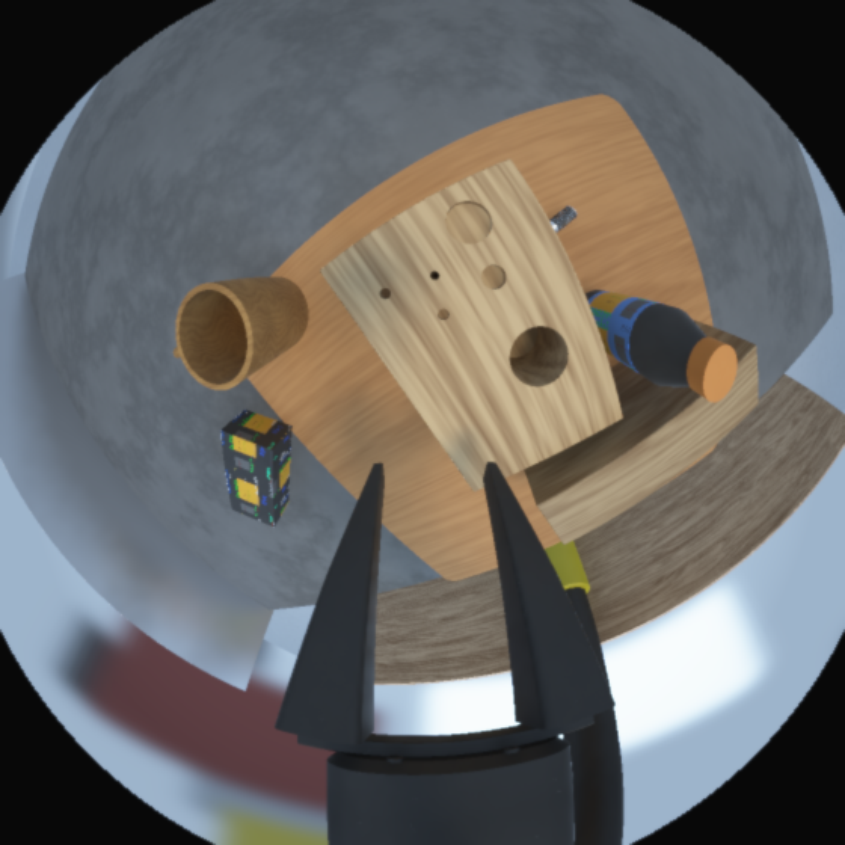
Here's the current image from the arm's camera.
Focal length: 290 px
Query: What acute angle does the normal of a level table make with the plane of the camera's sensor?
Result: 61°
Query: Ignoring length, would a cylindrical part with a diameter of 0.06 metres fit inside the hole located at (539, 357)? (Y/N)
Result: N
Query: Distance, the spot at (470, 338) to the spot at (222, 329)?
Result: 0.20 metres
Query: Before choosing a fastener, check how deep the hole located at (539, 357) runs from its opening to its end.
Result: 0.06 metres
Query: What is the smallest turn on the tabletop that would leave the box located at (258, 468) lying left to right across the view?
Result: 72°
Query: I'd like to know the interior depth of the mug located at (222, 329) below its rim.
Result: 0.08 metres
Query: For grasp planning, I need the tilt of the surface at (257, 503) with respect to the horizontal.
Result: 0°
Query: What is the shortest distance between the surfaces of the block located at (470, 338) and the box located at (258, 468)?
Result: 0.14 metres
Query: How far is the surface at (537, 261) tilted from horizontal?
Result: 0°
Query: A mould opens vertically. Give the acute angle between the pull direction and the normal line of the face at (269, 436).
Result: 90°
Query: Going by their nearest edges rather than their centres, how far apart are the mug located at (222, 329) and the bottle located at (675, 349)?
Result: 0.22 metres
